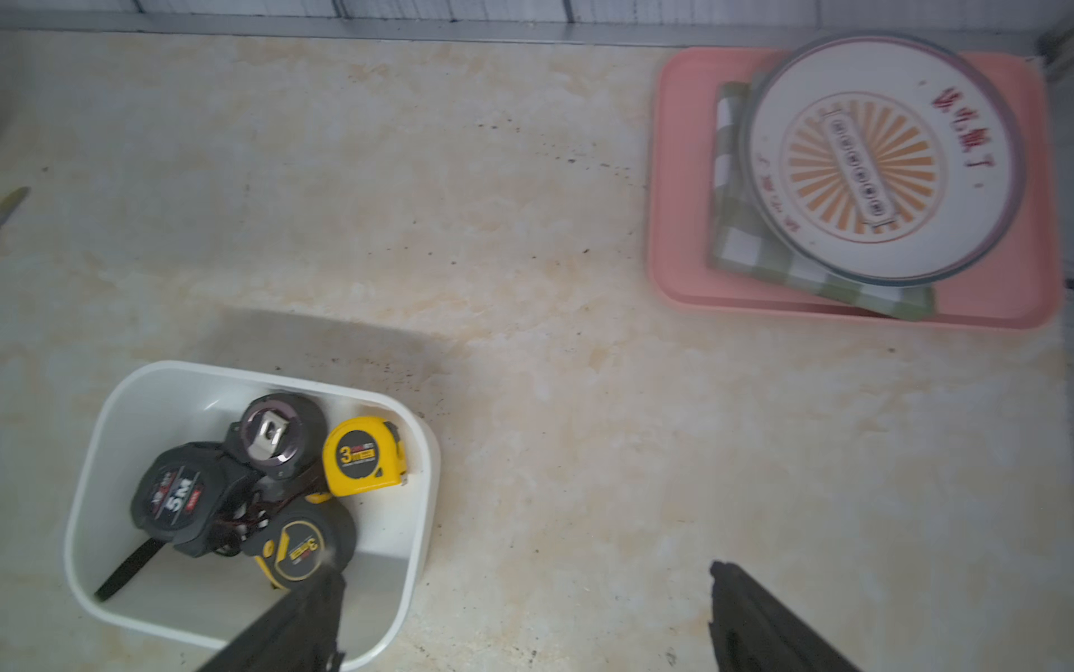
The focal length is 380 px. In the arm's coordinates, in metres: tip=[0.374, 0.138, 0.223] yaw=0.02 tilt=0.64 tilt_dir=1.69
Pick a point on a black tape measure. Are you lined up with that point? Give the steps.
Black tape measure: pixel (307, 537)
Where the gripper would land if lowered vertically: (551, 472)
Error right in the picture ≈ -0.173 m
Error up in the picture ≈ -0.041 m
Picture right, in the arm's axes = (cos(yaw), sin(yaw)) = (cos(0.02), sin(0.02)) = (1.000, 0.020)
Picture up, in the arm's axes = (-sin(yaw), cos(yaw)) = (-0.020, 1.000)
Move = error right × picture right + error up × picture up = -0.173 × (1.000, 0.020) + (-0.041) × (-0.020, 1.000) = (-0.172, -0.044) m
Target = tip + move = (0.374, 0.138) + (-0.172, -0.044) = (0.202, 0.094) m
Length of the move = √((-0.172)² + (-0.044)²) = 0.178 m
Lined up (within 0.02 m)? 0.178 ≥ 0.02, so no
